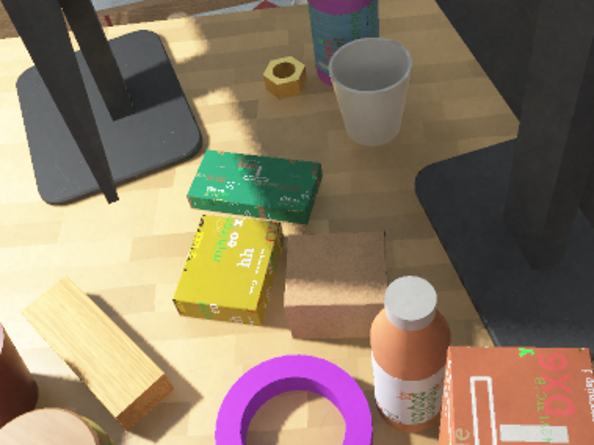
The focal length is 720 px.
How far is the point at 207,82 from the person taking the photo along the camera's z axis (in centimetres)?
78.2

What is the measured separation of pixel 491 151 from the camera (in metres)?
0.663

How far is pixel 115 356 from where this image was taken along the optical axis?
55.9cm

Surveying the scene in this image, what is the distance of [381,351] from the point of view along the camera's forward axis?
44.8 cm

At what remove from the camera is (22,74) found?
814 mm

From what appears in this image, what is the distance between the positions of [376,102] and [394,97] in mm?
17

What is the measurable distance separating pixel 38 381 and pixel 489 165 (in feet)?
1.414

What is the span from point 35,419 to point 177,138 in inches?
13.57

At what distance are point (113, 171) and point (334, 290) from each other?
0.928 feet

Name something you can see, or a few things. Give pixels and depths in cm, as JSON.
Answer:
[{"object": "block", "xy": [97, 353], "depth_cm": 56.2}, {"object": "box", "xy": [334, 284], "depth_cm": 54.5}, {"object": "monitor", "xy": [148, 71], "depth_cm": 79.0}]

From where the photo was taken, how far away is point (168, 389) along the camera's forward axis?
1.843 ft

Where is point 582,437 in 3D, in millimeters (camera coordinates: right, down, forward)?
(130, 98, 329)

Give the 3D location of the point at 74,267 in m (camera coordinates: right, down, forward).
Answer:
(-0.203, 0.041, 0.653)

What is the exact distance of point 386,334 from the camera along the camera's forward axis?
440mm

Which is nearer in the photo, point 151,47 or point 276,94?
point 276,94

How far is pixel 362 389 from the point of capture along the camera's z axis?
21.62 inches
